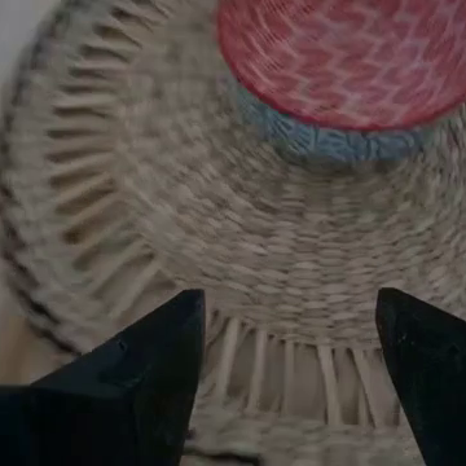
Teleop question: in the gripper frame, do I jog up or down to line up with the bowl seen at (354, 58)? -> Go up.
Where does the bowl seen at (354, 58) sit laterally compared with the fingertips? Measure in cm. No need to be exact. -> Maybe 3 cm to the right.
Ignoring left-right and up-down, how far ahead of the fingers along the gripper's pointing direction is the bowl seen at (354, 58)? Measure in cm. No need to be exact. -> 10 cm ahead.
